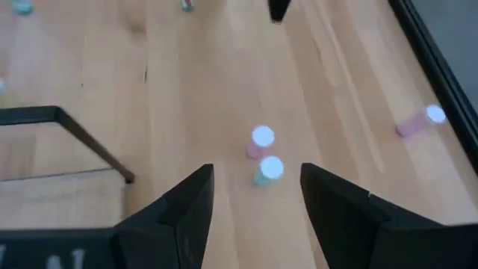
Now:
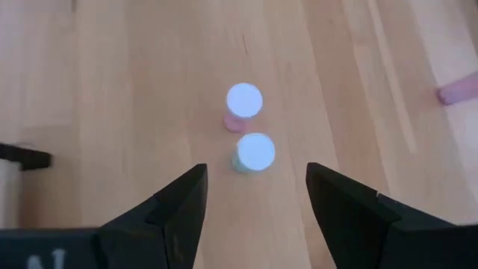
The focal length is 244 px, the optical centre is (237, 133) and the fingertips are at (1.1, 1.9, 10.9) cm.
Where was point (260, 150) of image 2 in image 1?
[273, 167]
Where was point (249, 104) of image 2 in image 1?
[266, 138]
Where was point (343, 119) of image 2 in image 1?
[330, 148]
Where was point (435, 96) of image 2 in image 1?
[394, 131]
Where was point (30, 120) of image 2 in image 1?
[121, 151]
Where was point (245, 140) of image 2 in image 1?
[263, 161]
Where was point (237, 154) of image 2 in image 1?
[257, 172]
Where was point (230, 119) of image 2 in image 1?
[252, 149]
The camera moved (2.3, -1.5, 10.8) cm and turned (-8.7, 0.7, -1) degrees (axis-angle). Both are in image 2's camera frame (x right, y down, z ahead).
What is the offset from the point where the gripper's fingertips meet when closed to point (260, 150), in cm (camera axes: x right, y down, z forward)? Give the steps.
Match in image 1: (273, 167)
Lens distortion: small
Corrected for the turn = (273, 167) rotated by (8.7, -0.7, 1) degrees = (269, 130)
Shift in y = 130 - 150 = -20 px
Pixels from centre = 130 - 133 = -3 px
Depth = (focal length * move down - pixels from centre * move ahead) / shift = (244 * (-1.5) - (-3) * 10.8) / (-20) = (-366 - (-32.4)) / (-20) = -333.6 / (-20) = 16.7 cm
Right of the camera = (x - centre x) * depth / focal length = (260 - 237) * 16.7 / 244 = 1.6 cm
Down from the camera = (y - centre y) * depth / focal length = (150 - 133) * 16.7 / 244 = 1.2 cm
From the fingertips = (right, down, depth) - fingertips = (1.6, 1.2, 16.7) - (1.1, 1.9, 10.9) = (0.5, -0.7, 5.8) cm
Would the fingertips close on that exact spot? no
